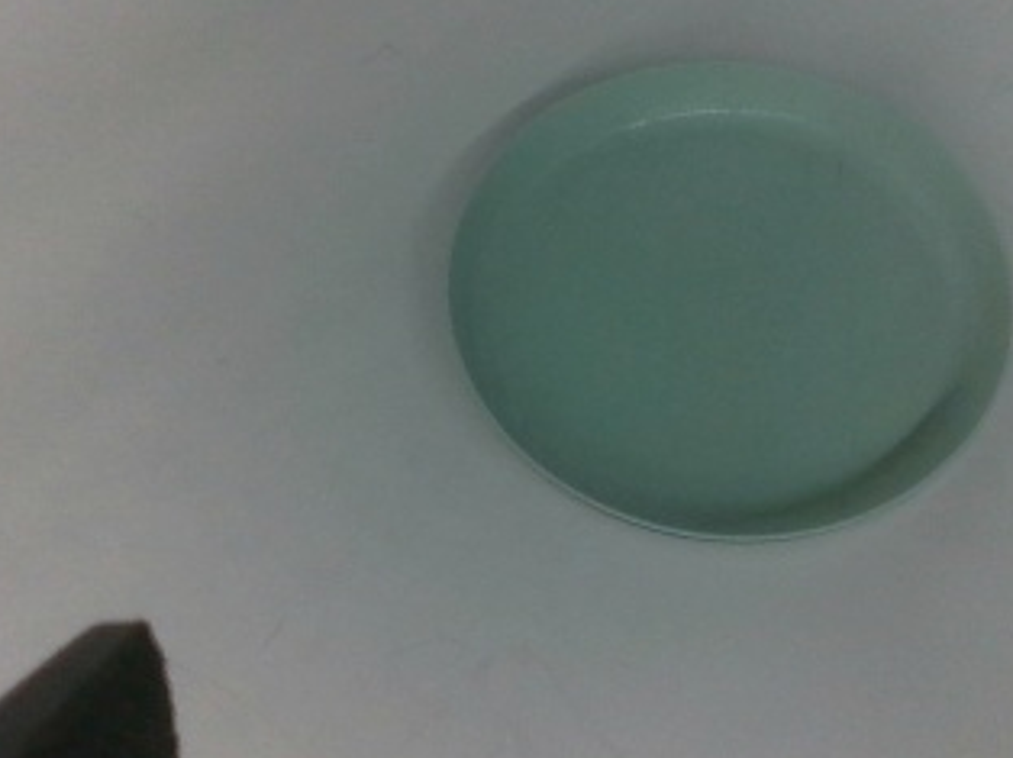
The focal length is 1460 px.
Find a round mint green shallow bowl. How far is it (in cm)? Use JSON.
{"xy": [730, 311], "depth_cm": 49.7}
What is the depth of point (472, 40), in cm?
57.2
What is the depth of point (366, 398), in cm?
48.7
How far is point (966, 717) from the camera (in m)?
0.424
